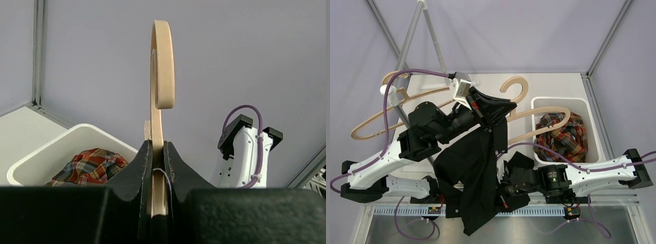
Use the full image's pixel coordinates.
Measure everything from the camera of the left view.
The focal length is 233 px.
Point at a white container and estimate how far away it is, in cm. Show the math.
Pixel: (49, 154)
Opposite edges: (9, 168), (117, 139)
Span in the image = √((117 − 9)² + (168 − 139)²) = 112 px
Real span ≈ 27.5 cm
Distance from the camera = focal length × real span ÷ span in the image = 233 × 27.5 ÷ 112 = 57.2 cm
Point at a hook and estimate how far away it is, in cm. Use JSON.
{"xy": [162, 62], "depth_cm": 10.0}
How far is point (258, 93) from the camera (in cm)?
66.1
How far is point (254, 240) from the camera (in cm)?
3.0
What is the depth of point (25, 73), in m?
0.888
